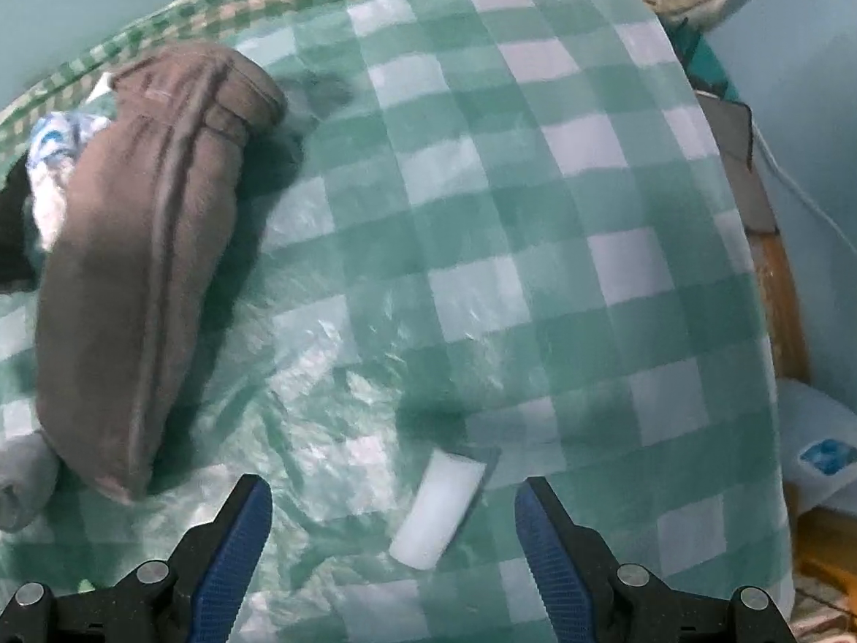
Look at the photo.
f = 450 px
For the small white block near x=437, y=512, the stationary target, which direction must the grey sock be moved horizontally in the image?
right
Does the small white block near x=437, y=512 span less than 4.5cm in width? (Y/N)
Y
